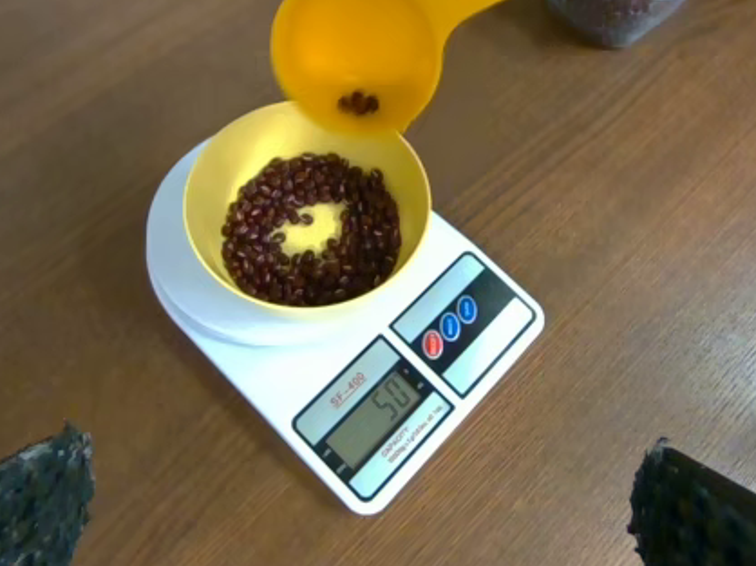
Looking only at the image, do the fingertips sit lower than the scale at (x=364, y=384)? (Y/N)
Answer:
Y
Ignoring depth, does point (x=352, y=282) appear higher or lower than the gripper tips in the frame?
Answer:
Higher
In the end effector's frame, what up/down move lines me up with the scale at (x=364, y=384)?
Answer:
12.0 centimetres down
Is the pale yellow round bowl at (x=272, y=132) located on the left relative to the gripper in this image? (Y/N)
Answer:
Y
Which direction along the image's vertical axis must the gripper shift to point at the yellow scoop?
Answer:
Up
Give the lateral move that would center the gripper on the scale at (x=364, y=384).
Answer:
0.3 centimetres left
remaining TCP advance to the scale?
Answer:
18.1 centimetres
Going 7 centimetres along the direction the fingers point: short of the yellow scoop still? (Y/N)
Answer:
Y
